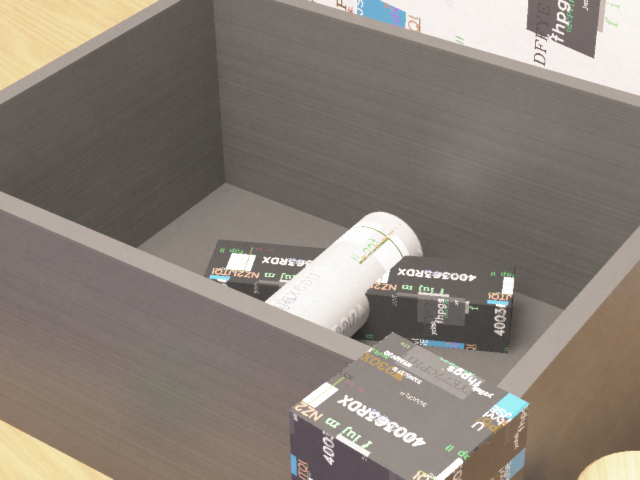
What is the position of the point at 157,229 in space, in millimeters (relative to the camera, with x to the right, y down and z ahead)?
(-119, -8, 1036)

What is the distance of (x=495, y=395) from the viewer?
56.2cm

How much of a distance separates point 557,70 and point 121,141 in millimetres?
461

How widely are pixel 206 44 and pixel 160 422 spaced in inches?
13.28

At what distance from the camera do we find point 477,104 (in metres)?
0.911

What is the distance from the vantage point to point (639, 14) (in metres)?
1.165

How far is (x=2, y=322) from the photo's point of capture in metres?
0.821

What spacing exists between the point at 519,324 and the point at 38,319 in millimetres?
325

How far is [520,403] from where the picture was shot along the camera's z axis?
21.98 inches

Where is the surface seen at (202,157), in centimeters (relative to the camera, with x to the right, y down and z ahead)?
(-8.7, -6.1, 105.4)

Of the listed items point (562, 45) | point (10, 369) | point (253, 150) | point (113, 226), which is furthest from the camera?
point (562, 45)

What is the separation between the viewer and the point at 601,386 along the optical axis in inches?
28.81

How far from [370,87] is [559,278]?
0.590 feet

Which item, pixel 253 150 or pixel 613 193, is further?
pixel 253 150

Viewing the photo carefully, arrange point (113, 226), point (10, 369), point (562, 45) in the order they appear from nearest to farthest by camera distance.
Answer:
point (10, 369), point (113, 226), point (562, 45)

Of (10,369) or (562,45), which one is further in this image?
(562,45)

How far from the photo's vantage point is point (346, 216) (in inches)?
40.62

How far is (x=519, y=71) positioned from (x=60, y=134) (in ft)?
0.966

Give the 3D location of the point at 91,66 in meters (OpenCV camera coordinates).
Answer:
(-0.148, -0.112, 0.917)

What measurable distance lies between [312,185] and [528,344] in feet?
0.689

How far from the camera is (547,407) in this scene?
66.9cm

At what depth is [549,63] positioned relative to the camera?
1.265m
